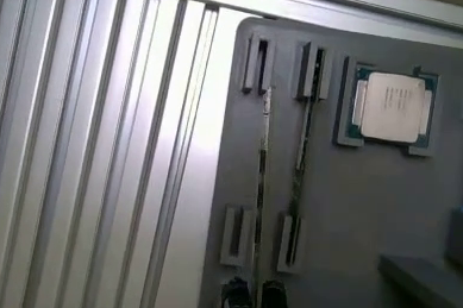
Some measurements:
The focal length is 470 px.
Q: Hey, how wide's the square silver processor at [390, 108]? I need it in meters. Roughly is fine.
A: Just about 0.05 meters.
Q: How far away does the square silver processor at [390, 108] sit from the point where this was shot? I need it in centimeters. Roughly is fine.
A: About 30 centimeters from the camera.
